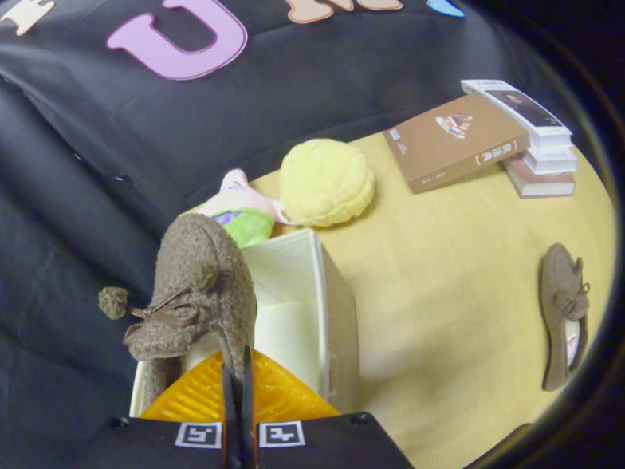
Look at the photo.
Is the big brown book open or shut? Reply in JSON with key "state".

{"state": "shut"}

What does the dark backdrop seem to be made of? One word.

Fabric

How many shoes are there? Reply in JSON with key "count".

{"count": 2}

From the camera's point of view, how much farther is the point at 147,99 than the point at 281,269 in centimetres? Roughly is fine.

20

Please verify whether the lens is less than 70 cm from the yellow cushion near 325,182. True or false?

True

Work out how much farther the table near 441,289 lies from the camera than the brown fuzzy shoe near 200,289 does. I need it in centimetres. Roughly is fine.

20

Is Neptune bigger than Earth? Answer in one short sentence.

Yes, Neptune is nearly four times as wide as Earth.

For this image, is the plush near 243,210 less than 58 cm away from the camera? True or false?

True

